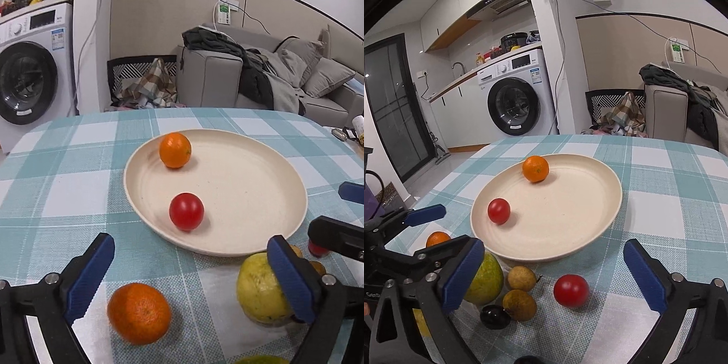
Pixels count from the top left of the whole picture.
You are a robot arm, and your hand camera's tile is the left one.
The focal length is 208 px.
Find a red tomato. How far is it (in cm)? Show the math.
Position in the image: (186, 211)
Opposite edges: (177, 194), (195, 228)
Span in pixels = sqrt((195 - 177)^2 + (228 - 194)^2) = 38 px
Actual span: about 3.2 cm
Distance = focal length * actual span / span in pixels = 208 * 3.2 / 38 = 17.5 cm
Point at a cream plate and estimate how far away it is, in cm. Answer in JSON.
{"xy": [246, 233], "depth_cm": 18.5}
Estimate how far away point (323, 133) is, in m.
0.419
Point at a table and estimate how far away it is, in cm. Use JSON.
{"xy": [37, 169], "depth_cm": 23.4}
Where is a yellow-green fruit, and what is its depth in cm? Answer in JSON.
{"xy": [258, 291], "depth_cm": 10.6}
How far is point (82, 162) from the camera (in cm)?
25.5
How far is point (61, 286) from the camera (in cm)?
6.3
